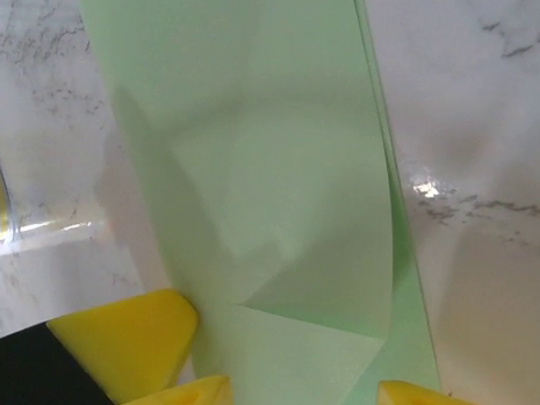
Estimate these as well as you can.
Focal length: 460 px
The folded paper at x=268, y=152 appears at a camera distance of one hundred seven millimetres.
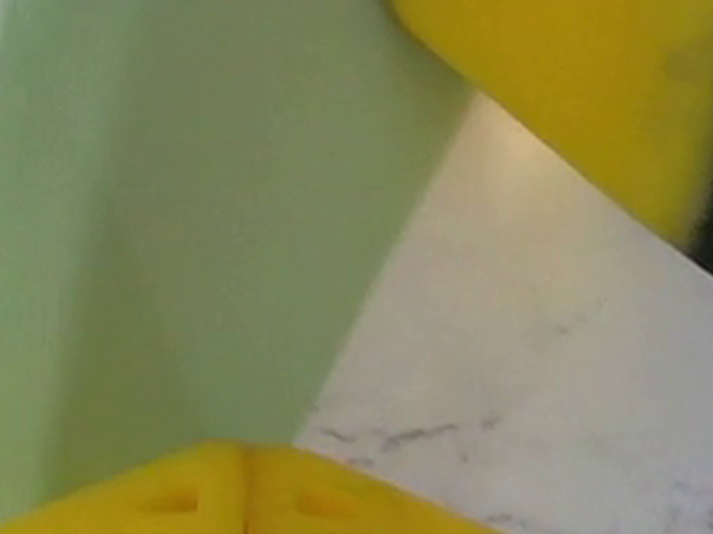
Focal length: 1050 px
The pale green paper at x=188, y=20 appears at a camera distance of eighty-eight millimetres.
